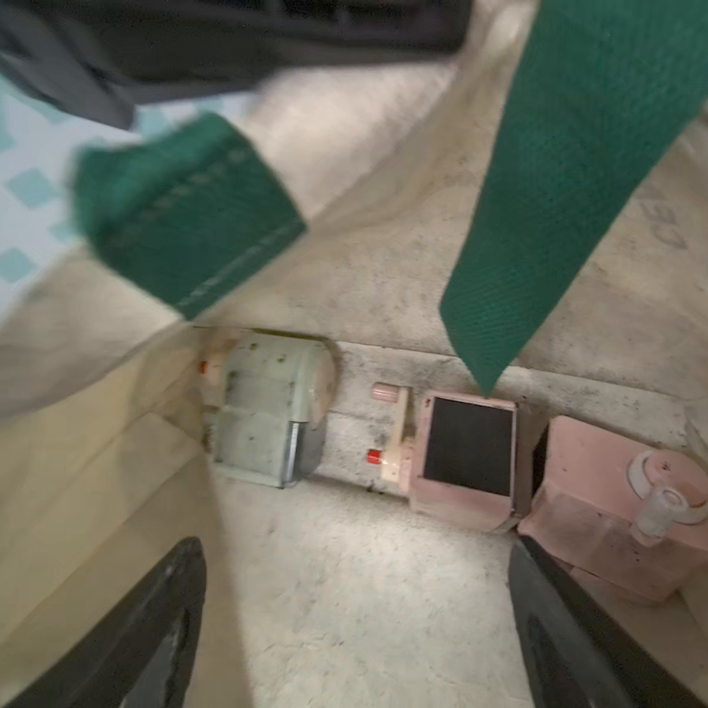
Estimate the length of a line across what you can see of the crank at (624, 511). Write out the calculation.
True size ~ 7.2 cm
Endpoints: (602, 582), (646, 445)
Apparent size = sqrt((646 - 602)**2 + (582 - 445)**2) = 144 px
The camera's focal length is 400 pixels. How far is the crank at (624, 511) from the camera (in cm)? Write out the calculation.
Depth = focal length * true size / apparent size = 400 * 7.2 / 144 = 20.0 cm
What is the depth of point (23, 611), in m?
0.153
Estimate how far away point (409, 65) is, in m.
0.088
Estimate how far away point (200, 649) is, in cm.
20.3
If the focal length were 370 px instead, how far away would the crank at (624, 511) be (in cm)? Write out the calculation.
Depth = focal length * true size / apparent size = 370 * 7.2 / 144 = 18.5 cm
